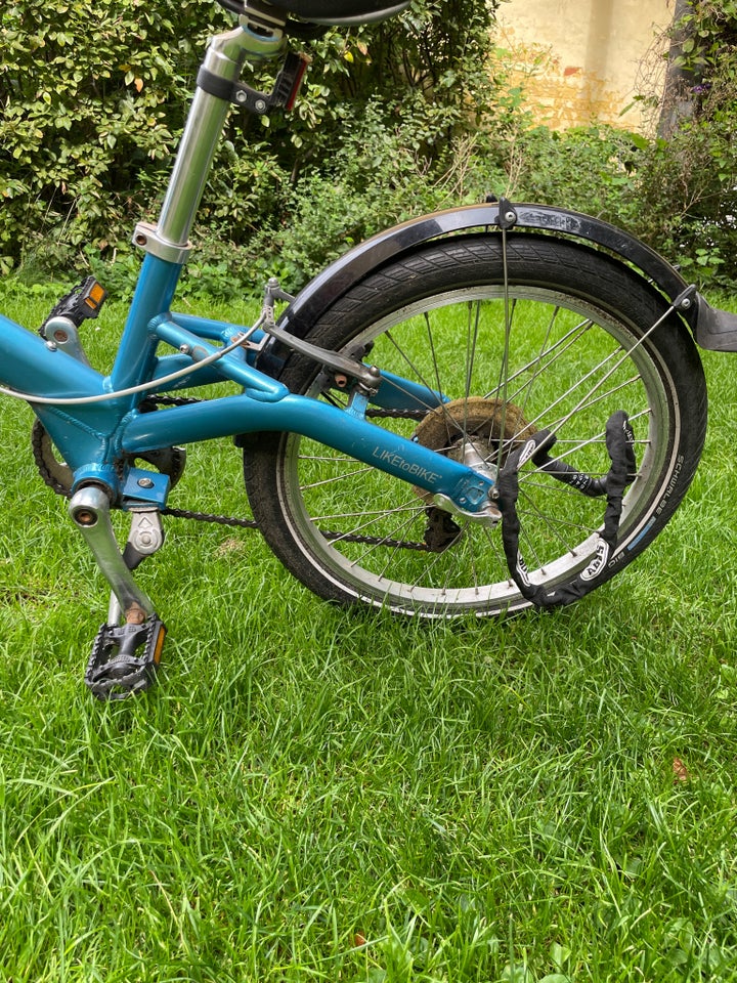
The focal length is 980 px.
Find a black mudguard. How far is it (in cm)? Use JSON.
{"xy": [488, 220], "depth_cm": 104.9}
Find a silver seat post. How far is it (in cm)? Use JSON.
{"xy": [205, 135], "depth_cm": 99.8}
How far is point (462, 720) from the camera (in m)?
1.093
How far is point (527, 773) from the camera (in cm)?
103.7
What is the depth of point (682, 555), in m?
1.409
